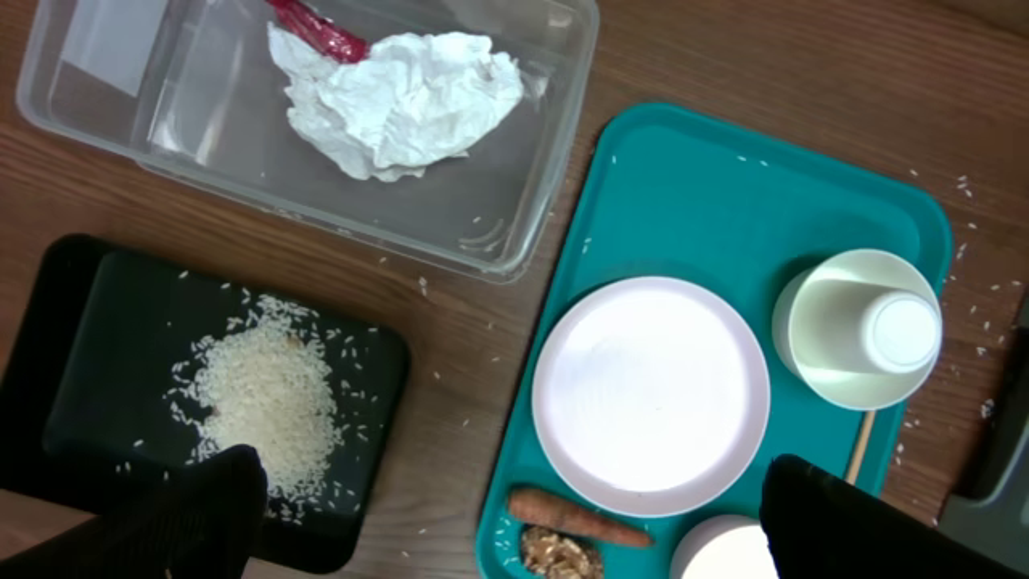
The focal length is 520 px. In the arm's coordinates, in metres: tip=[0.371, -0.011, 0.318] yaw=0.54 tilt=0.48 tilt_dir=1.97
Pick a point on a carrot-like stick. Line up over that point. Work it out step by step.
Carrot-like stick: pixel (541, 509)
Spot straight below the gripper: (483, 341)
Offset right in the image: about 0.045 m
Offset up in the image: about -0.125 m
Image right, in the arm's axes = (cos(yaw), sin(yaw)) = (cos(0.54), sin(0.54)) = (0.858, 0.514)
Image up, in the arm's axes = (-sin(yaw), cos(yaw)) = (-0.514, 0.858)
Move = offset right * image right + offset up * image up = 0.045 * (0.858, 0.514) + (-0.125) * (-0.514, 0.858) = (0.103, -0.084) m
New position = tip + move = (0.371, -0.011) + (0.103, -0.084) = (0.474, -0.095) m
Distance to move = sqrt(0.103^2 + (-0.084)^2) = 0.133 m
Lined up already (within 0.02 m)? 0.133 >= 0.02, so no
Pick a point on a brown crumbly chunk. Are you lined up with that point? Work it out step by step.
Brown crumbly chunk: pixel (558, 555)
Spot straight below the gripper: (483, 341)
Offset right in the image: about 0.061 m
Offset up in the image: about -0.163 m
Image right, in the arm's axes = (cos(yaw), sin(yaw)) = (cos(0.54), sin(0.54)) = (0.858, 0.514)
Image up, in the arm's axes = (-sin(yaw), cos(yaw)) = (-0.514, 0.858)
Move = offset right * image right + offset up * image up = 0.061 * (0.858, 0.514) + (-0.163) * (-0.514, 0.858) = (0.136, -0.109) m
New position = tip + move = (0.371, -0.011) + (0.136, -0.109) = (0.507, -0.120) m
Distance to move = sqrt(0.136^2 + (-0.109)^2) = 0.174 m
Lined up (within 0.02 m)? 0.174 >= 0.02, so no
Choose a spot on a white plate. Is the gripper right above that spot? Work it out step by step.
White plate: pixel (651, 372)
Spot straight below the gripper: (483, 341)
Offset right in the image: about 0.135 m
Offset up in the image: about -0.023 m
Image right, in the arm's axes = (cos(yaw), sin(yaw)) = (cos(0.54), sin(0.54)) = (0.858, 0.514)
Image up, in the arm's axes = (-sin(yaw), cos(yaw)) = (-0.514, 0.858)
Move = offset right * image right + offset up * image up = 0.135 * (0.858, 0.514) + (-0.023) * (-0.514, 0.858) = (0.128, 0.050) m
New position = tip + move = (0.371, -0.011) + (0.128, 0.050) = (0.499, 0.039) m
Distance to move = sqrt(0.128^2 + 0.050^2) = 0.137 m
Lined up (within 0.02 m)? 0.137 >= 0.02, so no
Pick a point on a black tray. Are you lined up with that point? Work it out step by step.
Black tray: pixel (98, 346)
Spot straight below the gripper: (483, 341)
Offset right in the image: about -0.297 m
Offset up in the image: about -0.007 m
Image right, in the arm's axes = (cos(yaw), sin(yaw)) = (cos(0.54), sin(0.54)) = (0.858, 0.514)
Image up, in the arm's axes = (-sin(yaw), cos(yaw)) = (-0.514, 0.858)
Move = offset right * image right + offset up * image up = -0.297 * (0.858, 0.514) + (-0.007) * (-0.514, 0.858) = (-0.251, -0.159) m
New position = tip + move = (0.371, -0.011) + (-0.251, -0.159) = (0.120, -0.170) m
Distance to move = sqrt((-0.251)^2 + (-0.159)^2) = 0.297 m
Lined up (within 0.02 m)? 0.297 >= 0.02, so no
